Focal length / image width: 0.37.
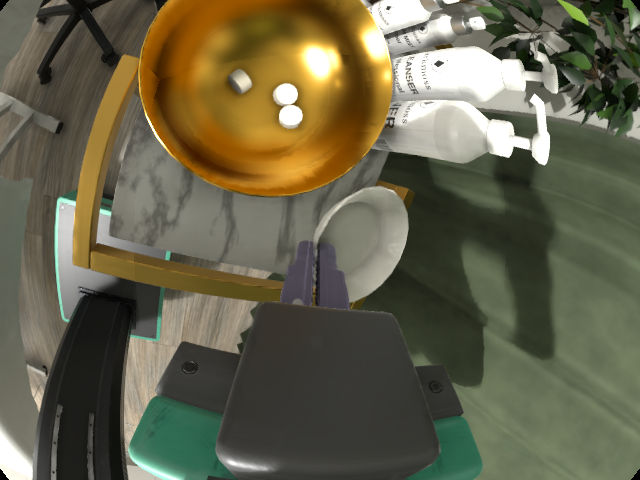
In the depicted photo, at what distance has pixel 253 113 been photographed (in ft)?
0.637

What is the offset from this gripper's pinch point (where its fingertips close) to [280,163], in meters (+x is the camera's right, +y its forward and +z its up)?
(-0.031, 0.030, 0.076)

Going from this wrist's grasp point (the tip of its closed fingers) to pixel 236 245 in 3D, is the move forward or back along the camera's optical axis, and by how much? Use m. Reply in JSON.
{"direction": "forward", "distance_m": 0.070}

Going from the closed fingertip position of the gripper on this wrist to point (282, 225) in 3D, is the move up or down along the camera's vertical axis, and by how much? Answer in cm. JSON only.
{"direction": "up", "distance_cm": 2.5}

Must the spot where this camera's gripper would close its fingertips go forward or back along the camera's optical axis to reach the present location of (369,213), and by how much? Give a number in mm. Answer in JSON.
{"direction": "forward", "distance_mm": 26}

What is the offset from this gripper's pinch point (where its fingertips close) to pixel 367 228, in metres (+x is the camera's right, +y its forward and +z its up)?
(0.044, 0.031, 0.019)

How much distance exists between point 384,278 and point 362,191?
93 mm

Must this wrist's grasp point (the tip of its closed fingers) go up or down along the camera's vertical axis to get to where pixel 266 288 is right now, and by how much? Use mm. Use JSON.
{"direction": "down", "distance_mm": 36}

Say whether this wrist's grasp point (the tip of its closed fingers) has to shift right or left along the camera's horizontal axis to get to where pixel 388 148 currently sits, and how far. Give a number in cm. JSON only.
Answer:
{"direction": "right", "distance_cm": 7.3}

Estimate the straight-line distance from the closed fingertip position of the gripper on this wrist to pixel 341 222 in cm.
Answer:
3.3

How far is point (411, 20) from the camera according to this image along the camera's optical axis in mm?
137

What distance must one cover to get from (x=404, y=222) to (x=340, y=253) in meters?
0.062

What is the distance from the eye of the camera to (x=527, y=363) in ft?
0.844

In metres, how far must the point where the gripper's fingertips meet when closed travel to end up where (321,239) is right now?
0.014

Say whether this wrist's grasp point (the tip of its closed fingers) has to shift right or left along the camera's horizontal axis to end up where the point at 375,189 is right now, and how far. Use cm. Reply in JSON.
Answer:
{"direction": "right", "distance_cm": 4.2}

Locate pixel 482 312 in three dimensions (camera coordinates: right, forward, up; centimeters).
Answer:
(27.3, 32.0, -12.2)

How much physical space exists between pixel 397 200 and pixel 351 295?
88 millimetres

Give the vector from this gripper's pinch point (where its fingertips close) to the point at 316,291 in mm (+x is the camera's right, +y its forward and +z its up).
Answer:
(1, -47, -18)

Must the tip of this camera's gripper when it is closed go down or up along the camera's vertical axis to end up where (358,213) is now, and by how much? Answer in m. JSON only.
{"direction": "up", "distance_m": 0.030}

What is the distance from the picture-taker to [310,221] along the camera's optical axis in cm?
27.3
